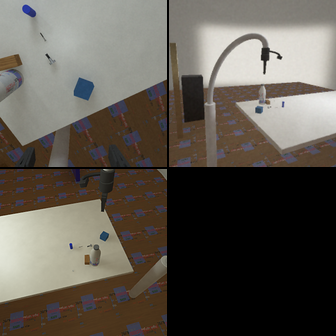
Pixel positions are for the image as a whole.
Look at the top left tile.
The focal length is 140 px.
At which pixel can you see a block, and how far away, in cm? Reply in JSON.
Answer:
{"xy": [83, 89], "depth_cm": 38.5}

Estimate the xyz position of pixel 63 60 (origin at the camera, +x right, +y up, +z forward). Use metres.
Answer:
(-0.060, 0.066, 0.401)

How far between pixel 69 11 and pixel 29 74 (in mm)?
212

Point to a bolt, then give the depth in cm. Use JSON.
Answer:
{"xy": [50, 59], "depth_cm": 38.4}

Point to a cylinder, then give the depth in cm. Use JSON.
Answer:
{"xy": [28, 11], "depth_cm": 31.5}

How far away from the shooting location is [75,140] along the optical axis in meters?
1.39

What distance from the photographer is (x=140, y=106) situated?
1.32 meters

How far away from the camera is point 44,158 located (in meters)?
1.44

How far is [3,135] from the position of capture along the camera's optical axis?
4.355 feet

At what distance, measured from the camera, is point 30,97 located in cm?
42.8

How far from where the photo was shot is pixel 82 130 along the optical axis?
1.36m

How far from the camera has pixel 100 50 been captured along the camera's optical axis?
15.70 inches

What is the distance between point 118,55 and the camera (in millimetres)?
405

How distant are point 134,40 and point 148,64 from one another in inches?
3.41

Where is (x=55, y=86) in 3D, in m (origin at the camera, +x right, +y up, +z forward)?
(-0.086, -0.008, 0.421)

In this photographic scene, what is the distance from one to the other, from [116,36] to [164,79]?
0.20 meters
